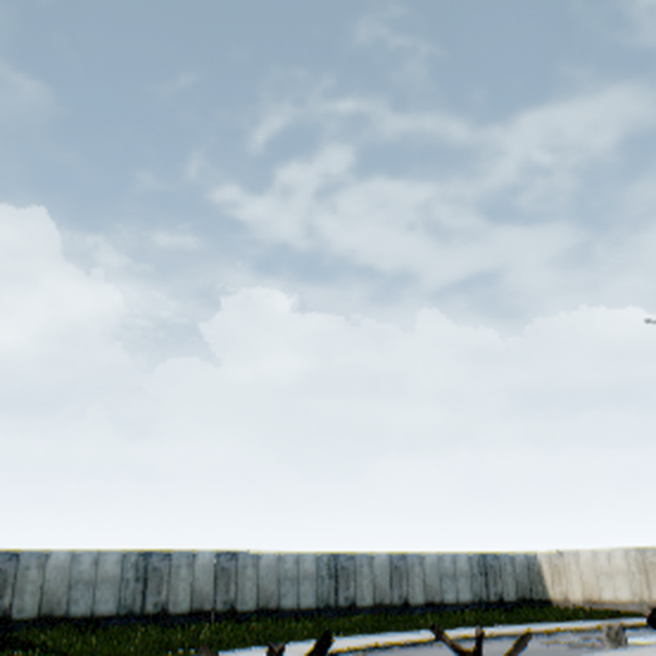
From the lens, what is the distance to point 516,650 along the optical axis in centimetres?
1390

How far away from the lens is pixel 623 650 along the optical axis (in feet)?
82.2

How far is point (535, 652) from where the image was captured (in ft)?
88.5

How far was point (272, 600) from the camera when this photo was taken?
1683 inches

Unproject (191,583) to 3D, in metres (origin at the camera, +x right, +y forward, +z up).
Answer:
(-6.87, 40.76, -12.51)

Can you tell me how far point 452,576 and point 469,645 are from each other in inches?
771

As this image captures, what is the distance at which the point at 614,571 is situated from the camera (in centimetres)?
4768

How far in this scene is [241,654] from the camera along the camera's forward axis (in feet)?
83.1

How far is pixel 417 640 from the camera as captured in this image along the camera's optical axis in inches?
1192

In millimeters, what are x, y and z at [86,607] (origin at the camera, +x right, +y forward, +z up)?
(-11250, 37943, -12687)

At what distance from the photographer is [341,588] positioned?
148 ft

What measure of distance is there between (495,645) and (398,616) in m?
13.9

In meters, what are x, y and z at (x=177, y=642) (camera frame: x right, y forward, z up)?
(-5.28, 28.67, -10.76)

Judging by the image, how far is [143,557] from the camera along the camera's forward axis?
39.8 m
